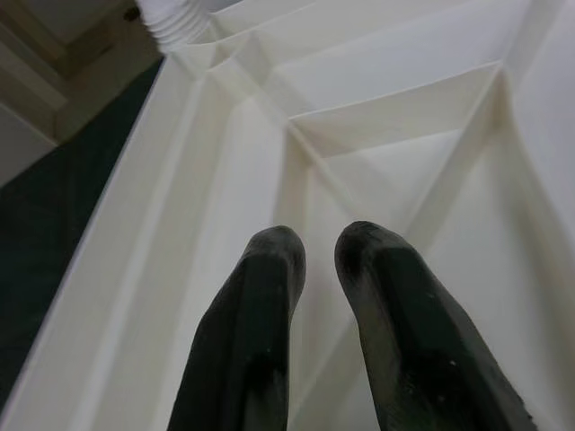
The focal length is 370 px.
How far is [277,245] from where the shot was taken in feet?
0.273

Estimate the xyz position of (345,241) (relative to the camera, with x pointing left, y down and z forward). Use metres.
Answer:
(-0.014, 0.006, 0.093)

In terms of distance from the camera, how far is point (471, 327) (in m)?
0.065

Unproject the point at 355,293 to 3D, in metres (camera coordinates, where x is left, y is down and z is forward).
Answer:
(-0.015, 0.018, 0.087)

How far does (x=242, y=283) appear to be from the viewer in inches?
2.75

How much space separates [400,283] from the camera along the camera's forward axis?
68 mm

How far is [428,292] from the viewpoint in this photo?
0.065 m

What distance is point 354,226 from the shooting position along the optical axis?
9.5 centimetres

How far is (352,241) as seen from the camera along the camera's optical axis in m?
0.089

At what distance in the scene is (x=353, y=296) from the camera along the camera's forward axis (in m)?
0.090

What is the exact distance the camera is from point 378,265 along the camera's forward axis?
0.074 metres

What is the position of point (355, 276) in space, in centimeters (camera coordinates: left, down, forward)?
(-1.5, 1.4, 8.6)
